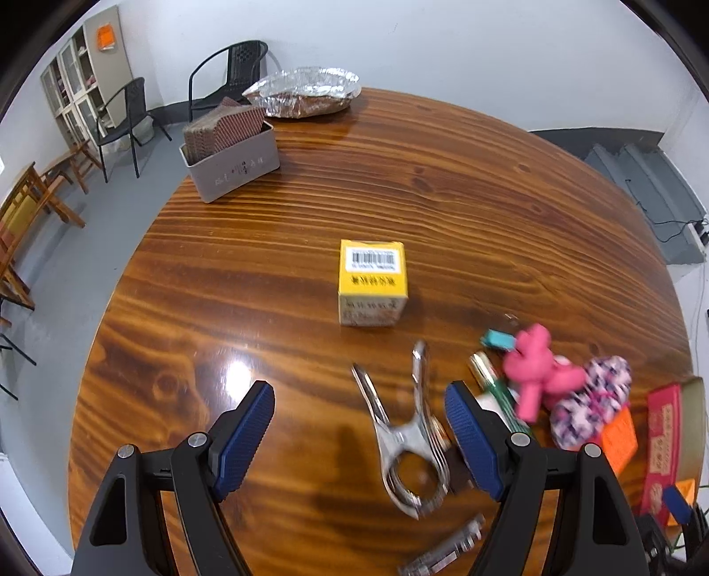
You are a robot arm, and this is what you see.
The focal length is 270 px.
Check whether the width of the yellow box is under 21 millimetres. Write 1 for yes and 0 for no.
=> 0
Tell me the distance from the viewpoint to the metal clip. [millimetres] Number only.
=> 152
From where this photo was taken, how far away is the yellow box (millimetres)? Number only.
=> 173
